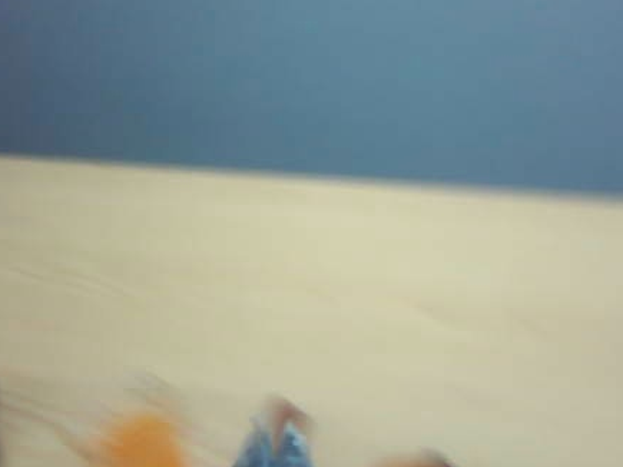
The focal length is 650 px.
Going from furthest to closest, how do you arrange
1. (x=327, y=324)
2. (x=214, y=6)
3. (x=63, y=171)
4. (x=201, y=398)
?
(x=214, y=6)
(x=63, y=171)
(x=327, y=324)
(x=201, y=398)

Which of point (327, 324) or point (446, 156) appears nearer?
point (327, 324)

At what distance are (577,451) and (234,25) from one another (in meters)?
0.76

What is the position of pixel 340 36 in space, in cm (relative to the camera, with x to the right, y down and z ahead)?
(4.1, -28.4, 92.4)

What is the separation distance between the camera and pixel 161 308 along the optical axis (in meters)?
0.56

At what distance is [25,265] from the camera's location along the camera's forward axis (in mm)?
638

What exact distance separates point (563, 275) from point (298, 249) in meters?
0.23

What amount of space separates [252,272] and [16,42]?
27.73 inches

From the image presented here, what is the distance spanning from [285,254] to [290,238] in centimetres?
2.8

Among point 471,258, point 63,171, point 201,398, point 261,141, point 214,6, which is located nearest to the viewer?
point 201,398

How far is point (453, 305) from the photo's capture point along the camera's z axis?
0.52m

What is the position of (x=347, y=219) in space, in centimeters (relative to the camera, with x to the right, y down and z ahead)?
(3.6, -1.4, 65.0)

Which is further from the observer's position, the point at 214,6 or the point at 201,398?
the point at 214,6

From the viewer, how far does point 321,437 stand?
0.43 metres

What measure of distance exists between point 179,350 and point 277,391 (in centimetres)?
9.3

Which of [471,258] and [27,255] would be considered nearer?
[471,258]

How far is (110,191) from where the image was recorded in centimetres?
75.6

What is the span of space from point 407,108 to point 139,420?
0.69m

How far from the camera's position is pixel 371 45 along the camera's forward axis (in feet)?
3.02

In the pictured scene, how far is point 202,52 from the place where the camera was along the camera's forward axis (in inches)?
38.89

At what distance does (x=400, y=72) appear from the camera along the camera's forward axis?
0.94m

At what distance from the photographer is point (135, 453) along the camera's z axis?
1.243ft

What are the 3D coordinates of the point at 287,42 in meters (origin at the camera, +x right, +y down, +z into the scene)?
(-0.036, -0.282, 0.948)
